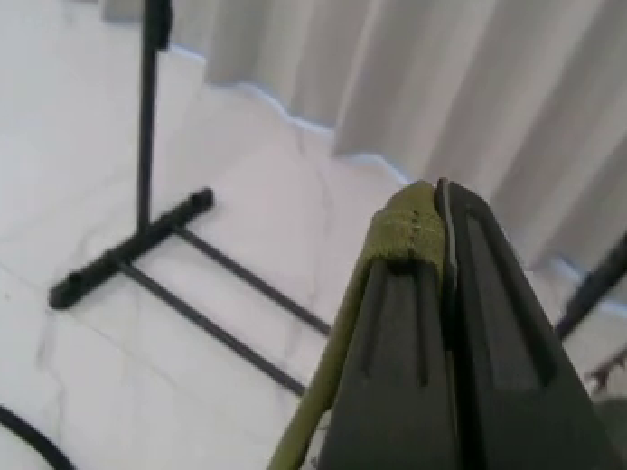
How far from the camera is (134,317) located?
1.107 meters

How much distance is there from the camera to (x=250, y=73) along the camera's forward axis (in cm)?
162.9

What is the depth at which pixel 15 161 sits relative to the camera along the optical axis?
4.266 feet

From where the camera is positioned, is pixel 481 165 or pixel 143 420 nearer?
pixel 143 420

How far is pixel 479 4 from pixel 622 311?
32.24 inches

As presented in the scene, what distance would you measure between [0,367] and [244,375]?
15.10 inches

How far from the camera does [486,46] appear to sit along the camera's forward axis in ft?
4.007

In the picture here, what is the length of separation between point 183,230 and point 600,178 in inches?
35.40

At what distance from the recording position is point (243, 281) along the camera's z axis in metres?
1.214

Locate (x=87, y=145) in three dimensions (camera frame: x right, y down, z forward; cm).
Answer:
(-50.4, -20.3, 138.2)

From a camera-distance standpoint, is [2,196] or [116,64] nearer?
[2,196]

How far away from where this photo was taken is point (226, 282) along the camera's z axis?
1203mm

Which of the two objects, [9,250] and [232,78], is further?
[232,78]

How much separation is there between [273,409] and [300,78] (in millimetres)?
857

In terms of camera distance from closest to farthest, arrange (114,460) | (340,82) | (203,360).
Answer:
(114,460)
(203,360)
(340,82)

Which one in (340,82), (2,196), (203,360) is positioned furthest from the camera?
(340,82)

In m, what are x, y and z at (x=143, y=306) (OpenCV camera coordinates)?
(-0.308, 0.132, 1.125)

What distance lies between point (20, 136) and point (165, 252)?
0.442m

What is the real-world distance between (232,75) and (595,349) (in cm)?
117.4

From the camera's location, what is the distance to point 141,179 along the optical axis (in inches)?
42.54

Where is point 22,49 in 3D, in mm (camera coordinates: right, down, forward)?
(-729, -470, 1558)

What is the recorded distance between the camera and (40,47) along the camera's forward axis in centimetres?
158.1

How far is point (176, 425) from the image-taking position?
0.987 metres
